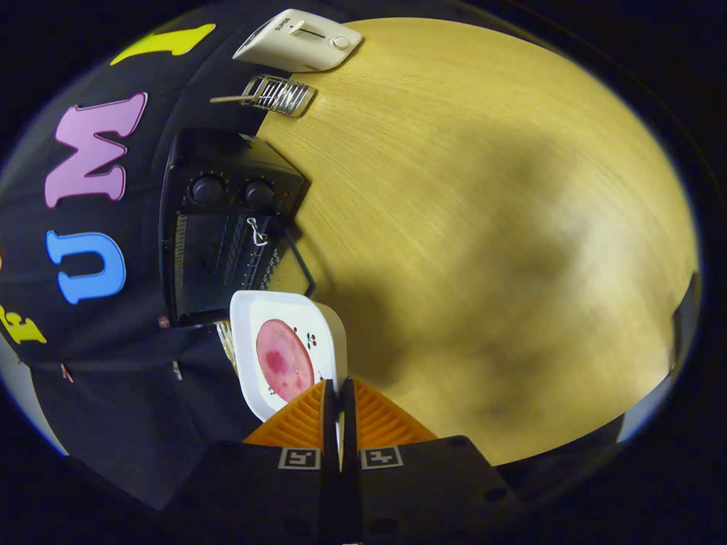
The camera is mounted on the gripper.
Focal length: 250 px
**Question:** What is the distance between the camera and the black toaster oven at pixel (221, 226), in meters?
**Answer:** 0.286 m, roughly.

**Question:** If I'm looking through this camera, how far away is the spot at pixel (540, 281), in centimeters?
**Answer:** Around 14.6 cm.

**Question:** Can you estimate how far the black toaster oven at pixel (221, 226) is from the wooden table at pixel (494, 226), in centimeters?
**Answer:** About 31.1 cm.

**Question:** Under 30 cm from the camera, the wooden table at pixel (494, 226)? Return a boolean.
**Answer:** true

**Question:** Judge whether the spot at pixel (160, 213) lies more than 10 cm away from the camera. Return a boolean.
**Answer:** true

